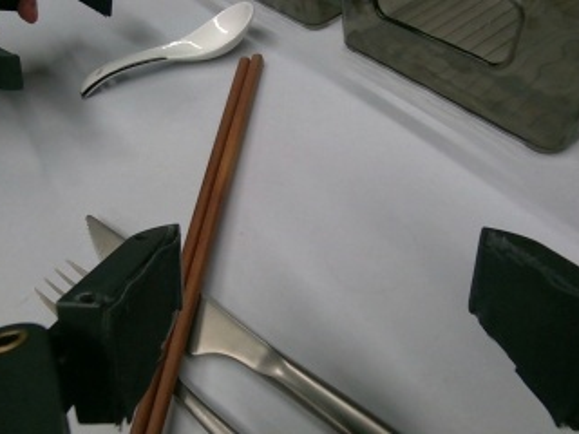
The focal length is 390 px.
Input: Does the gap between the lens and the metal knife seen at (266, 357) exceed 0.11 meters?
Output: Yes
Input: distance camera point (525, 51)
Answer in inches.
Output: 6.3 inches
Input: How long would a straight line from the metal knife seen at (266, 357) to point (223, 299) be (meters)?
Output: 0.035 meters
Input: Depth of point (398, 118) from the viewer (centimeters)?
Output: 21.1 centimeters
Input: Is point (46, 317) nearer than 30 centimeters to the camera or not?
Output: Yes
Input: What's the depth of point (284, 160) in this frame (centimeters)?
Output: 20.9 centimeters
